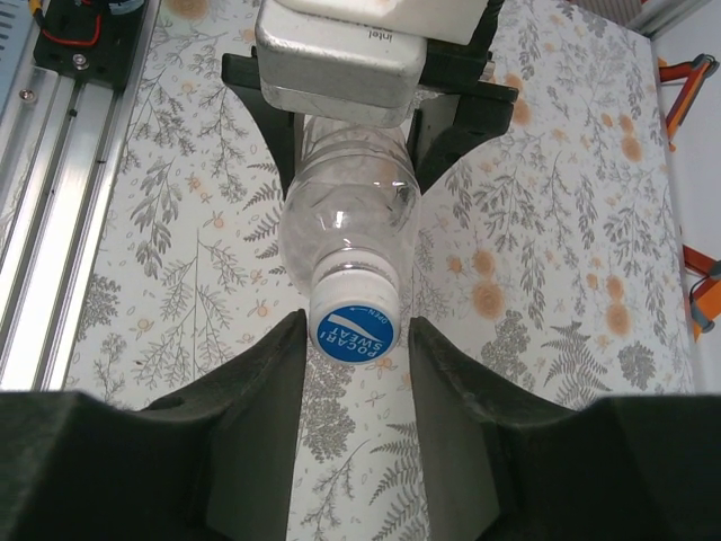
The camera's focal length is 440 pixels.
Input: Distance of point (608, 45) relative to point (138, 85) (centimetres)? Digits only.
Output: 67.6
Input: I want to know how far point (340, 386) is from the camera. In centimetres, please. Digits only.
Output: 40.5
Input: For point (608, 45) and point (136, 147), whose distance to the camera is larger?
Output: point (608, 45)
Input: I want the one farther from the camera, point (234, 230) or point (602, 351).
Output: point (602, 351)
